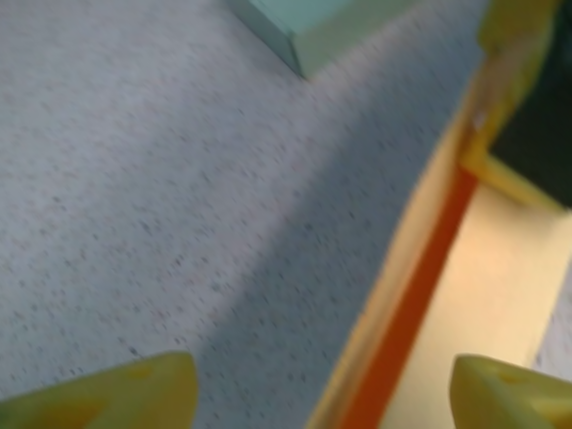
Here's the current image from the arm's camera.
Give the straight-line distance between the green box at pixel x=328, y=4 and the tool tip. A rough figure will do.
28 cm
